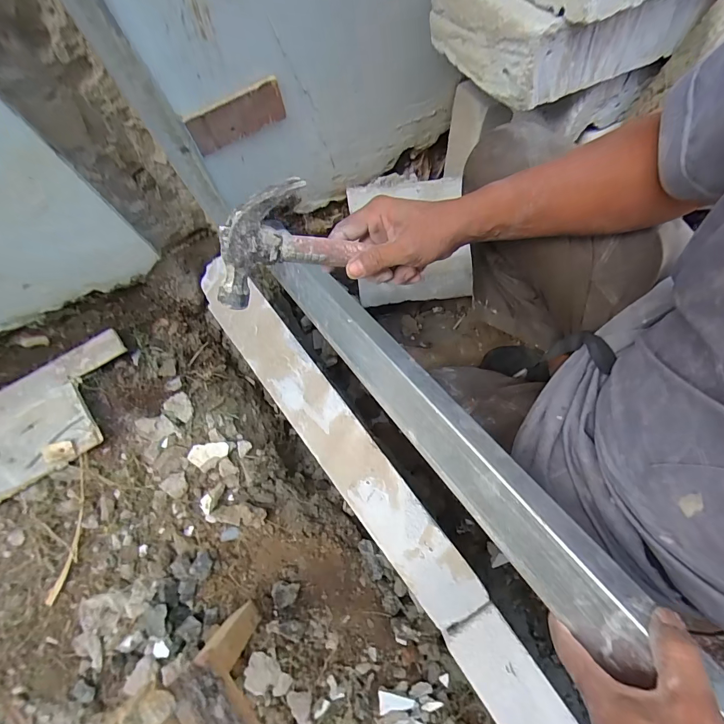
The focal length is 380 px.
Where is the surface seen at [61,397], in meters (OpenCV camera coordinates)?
(-0.540, 0.067, 0.706)

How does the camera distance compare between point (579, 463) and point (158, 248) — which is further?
point (158, 248)

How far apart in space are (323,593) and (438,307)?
574 mm

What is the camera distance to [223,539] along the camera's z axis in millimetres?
678

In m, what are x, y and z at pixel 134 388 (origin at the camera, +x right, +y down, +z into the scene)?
(-0.441, 0.054, 0.758)

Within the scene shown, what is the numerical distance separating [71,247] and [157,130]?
0.725 ft

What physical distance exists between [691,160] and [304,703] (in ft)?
2.729

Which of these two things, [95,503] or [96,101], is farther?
[95,503]

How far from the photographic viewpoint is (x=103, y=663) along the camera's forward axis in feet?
2.060

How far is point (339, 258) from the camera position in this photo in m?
0.367

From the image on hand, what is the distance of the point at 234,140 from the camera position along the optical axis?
1.667 feet

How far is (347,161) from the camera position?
2.087 ft

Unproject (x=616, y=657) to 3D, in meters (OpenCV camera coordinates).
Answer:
(0.197, 0.228, 0.270)

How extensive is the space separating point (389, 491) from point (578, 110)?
522mm

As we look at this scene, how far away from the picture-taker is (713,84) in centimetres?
27.0

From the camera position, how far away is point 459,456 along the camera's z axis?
14.55 inches

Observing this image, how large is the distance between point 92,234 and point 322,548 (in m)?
0.599

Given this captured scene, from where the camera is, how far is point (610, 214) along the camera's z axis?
36.1 centimetres

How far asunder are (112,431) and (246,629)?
44.6 centimetres

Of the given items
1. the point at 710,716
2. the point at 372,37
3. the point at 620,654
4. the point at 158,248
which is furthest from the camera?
the point at 158,248

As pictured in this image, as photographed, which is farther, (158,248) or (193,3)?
(158,248)

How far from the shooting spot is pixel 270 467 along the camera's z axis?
2.393 ft

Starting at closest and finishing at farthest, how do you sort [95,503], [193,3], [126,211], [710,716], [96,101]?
[710,716]
[193,3]
[96,101]
[126,211]
[95,503]
